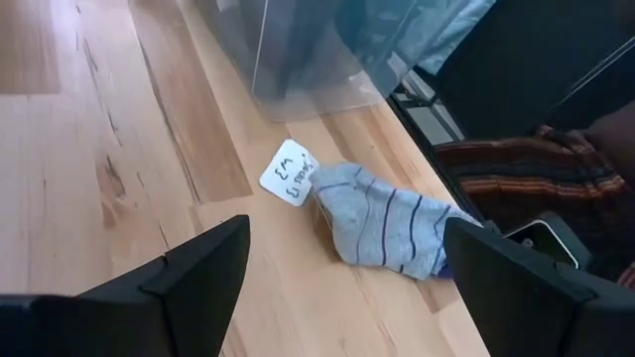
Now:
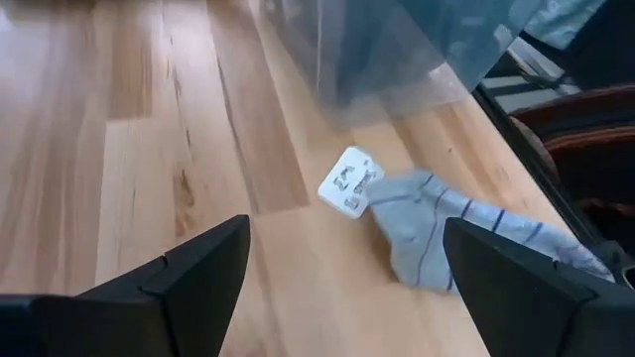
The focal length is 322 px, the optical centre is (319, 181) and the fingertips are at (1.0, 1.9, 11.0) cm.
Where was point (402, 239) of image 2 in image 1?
[346, 221]
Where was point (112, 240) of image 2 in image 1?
[18, 234]
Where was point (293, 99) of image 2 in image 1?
[226, 90]
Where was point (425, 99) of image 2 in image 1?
[347, 101]
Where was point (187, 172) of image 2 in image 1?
[112, 158]
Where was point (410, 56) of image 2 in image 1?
[334, 62]
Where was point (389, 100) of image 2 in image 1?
[317, 99]
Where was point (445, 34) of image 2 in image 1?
[364, 46]
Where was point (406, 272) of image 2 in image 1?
[347, 251]
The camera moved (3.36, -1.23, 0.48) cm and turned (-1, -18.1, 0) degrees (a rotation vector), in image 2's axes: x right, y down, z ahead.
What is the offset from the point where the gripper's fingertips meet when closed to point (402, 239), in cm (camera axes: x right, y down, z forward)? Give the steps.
Same point in image 1: (346, 221)
Lens distortion: small
Corrected for the turn = (346, 221) rotated by (1, 18.1, 0) degrees = (455, 218)
Shift in x = 455 - 402 = 53 px
Pixels from centre = 455 - 319 = 136 px
Depth = (focal length · move right - pixels from centre · move ahead) / shift = (322 · 3.36 - 136 · 0.48) / 53 = (1081.92 - 65.28) / 53 = 1016.64 / 53 = 19.2 cm
Right of the camera = (x - centre x) · depth / focal length = (402 - 319) · 19.2 / 322 = 4.9 cm
Down from the camera = (y - centre y) · depth / focal length = (239 - 181) · 19.2 / 322 = 3.5 cm
Offset = (right, down, depth) - fingertips = (4.9, 3.5, 19.2) - (1.0, 1.9, 11.0) = (3.9, 1.6, 8.2) cm
Would closing now pinch that exact spot? no
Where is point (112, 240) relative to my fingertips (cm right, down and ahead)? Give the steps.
Same point in image 1: (18, 234)
Lens distortion: small
Corrected for the turn = (18, 234) rotated by (1, 18.1, 0) degrees = (169, 219)
Shift in x = 169 - 112 = 57 px
Pixels from centre = 169 - 319 = -150 px
Depth = (focal length · move right - pixels from centre · move ahead) / shift = (322 · 3.36 - (-150) · 0.48) / 57 = (1081.92 - (-72)) / 57 = 1153.92 / 57 = 20.2 cm
Right of the camera ≈ -13.1 cm
Down from the camera ≈ 3.8 cm
Offset = (right, down, depth) - fingertips = (-13.1, 3.8, 20.2) - (1.0, 1.9, 11.0) = (-14.1, 1.9, 9.2) cm
Would closing now pinch that exact spot? no
